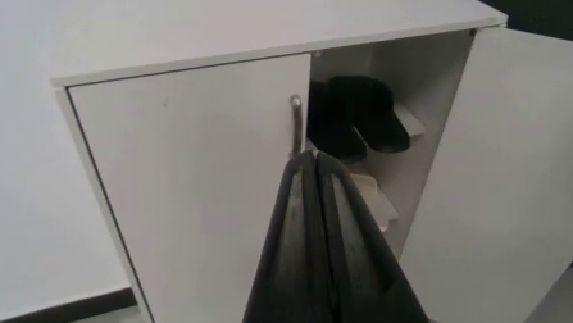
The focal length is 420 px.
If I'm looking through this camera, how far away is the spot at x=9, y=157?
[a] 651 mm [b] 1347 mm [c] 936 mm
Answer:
a
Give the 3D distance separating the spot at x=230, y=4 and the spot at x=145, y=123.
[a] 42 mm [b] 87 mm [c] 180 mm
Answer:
c
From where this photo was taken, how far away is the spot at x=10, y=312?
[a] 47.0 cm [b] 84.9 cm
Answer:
b
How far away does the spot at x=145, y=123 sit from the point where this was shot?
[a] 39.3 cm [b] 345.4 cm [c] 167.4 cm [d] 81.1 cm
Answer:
a
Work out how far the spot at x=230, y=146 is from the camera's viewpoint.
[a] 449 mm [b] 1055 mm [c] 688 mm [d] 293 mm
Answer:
a
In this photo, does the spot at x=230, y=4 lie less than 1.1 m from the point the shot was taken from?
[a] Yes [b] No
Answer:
a
